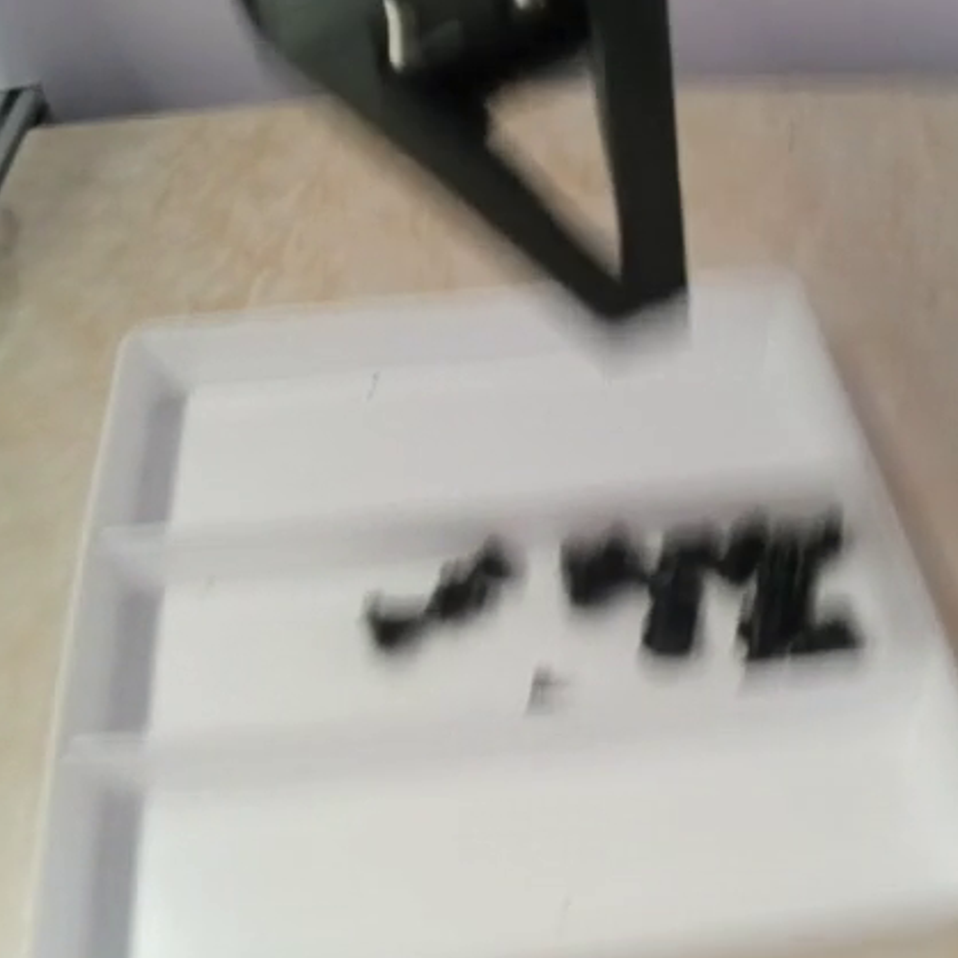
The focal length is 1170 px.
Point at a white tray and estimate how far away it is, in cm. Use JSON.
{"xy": [296, 817], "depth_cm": 33.9}
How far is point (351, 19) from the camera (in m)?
0.166
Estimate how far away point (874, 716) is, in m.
0.358
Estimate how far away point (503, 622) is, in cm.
38.8
